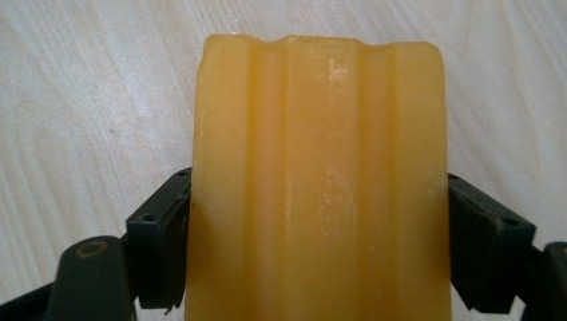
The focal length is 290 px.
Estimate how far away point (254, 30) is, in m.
0.116
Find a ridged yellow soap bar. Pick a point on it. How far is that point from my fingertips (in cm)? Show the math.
Where the fingertips would meet: pixel (306, 177), depth ≈ 11.2 cm
Ridged yellow soap bar: pixel (320, 174), depth ≈ 7.2 cm
Forward = object depth - fingertip depth = 7.2 - 11.2 = -4.0 cm
Right of the fingertips ≈ 0.0 cm
Down from the fingertips ≈ -0.3 cm
Straight-line distance = √(forward² + right² + down²) = √((-4.0)² + 0.0² + (-0.3)²) = 4.0 cm
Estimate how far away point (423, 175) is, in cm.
7.4
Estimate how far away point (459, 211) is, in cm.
7.2
